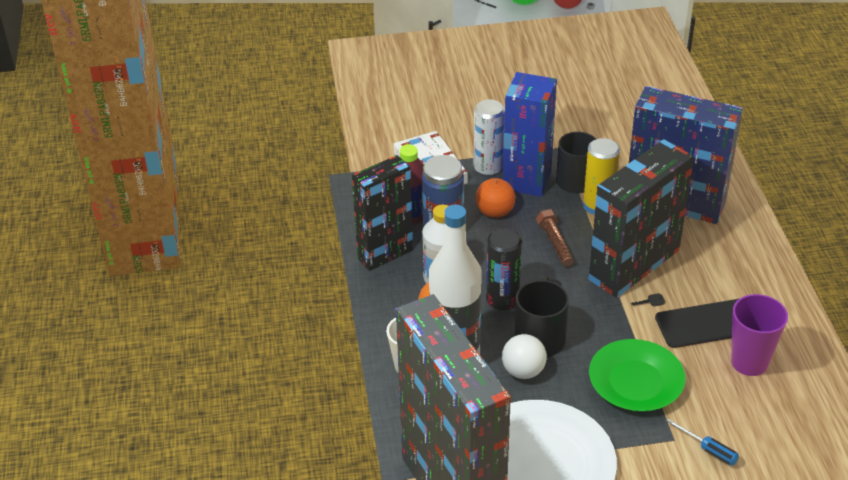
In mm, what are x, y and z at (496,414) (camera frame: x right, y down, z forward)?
(87, 209, 1589)

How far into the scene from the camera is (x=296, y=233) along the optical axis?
11.718 ft

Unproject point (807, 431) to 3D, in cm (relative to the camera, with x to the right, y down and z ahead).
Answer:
(55.7, 27.8, 192.6)

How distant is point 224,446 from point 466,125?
1.04 m

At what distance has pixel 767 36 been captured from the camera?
4.22 meters

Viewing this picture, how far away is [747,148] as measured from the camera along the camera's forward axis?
3806mm

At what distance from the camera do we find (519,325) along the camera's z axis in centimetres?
201.9

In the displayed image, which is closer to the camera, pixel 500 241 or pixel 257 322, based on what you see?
pixel 500 241

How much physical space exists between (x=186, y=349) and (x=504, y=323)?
4.522 feet

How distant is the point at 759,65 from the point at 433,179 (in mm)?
2259

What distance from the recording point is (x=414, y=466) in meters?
1.86

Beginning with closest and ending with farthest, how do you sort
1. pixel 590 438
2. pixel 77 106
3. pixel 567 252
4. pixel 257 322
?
pixel 590 438 < pixel 567 252 < pixel 77 106 < pixel 257 322

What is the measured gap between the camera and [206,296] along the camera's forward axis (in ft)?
11.16

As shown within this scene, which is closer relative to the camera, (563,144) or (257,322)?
(563,144)

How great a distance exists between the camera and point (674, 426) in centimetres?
193.7

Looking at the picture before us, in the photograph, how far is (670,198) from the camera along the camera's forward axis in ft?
6.85

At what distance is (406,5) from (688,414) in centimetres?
160.6
